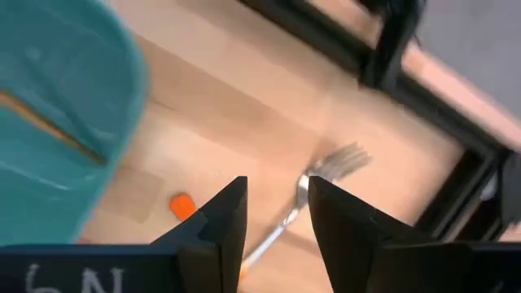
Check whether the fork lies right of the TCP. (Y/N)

Y

